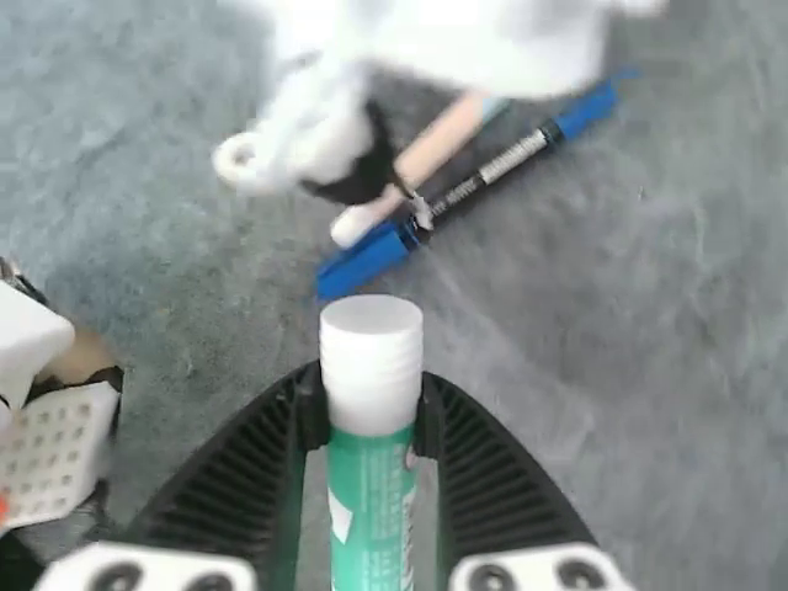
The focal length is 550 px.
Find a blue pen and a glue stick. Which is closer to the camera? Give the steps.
Blue pen: at (392, 240), depth ~ 22.5 cm
Glue stick: at (371, 333), depth ~ 11.3 cm
Depths: 11.3 < 22.5
Answer: glue stick
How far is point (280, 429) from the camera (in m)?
0.107
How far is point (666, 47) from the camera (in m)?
0.222
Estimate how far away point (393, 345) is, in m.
0.114
